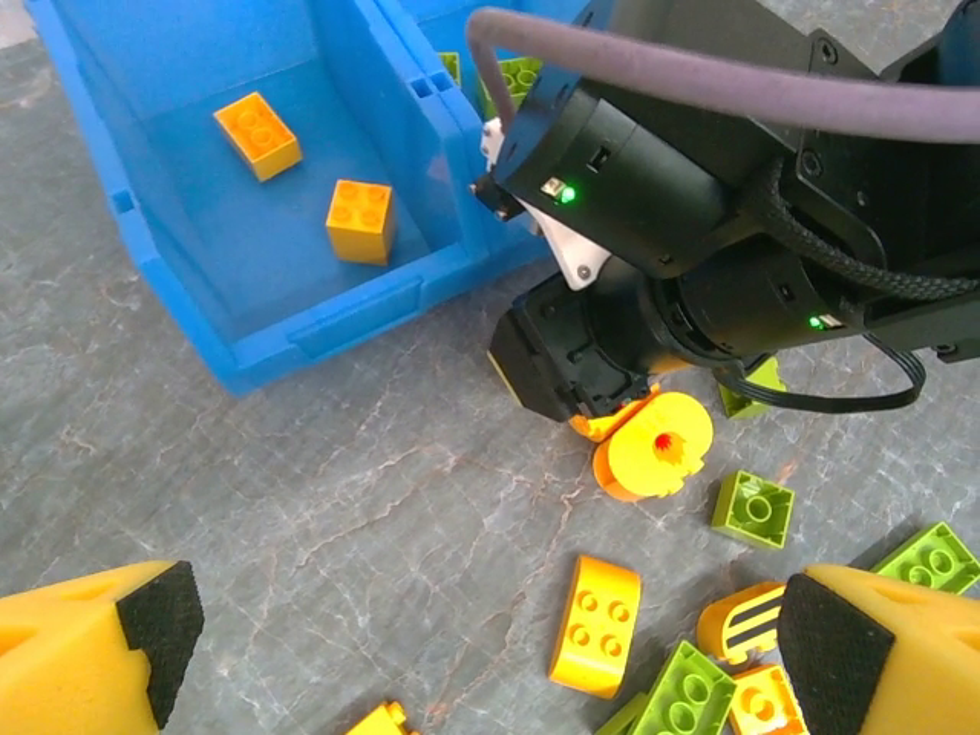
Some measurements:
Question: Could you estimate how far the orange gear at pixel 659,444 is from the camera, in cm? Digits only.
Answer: 31.8

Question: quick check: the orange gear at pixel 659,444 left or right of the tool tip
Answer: right

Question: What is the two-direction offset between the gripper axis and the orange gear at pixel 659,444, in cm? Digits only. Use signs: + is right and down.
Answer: 8.9, 10.3

